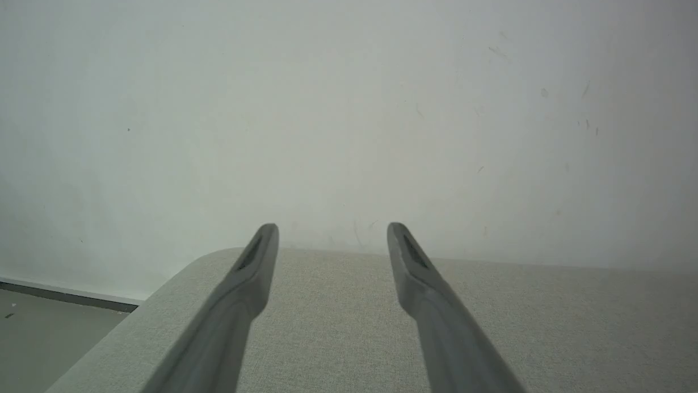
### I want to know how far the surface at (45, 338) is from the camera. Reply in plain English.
Close to 75.1 cm.

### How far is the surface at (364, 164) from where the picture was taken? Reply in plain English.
56.3 cm or so.

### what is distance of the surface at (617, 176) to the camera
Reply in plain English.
The depth is 48.4 cm.

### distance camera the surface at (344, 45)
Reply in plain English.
I'd estimate 48.4 cm.

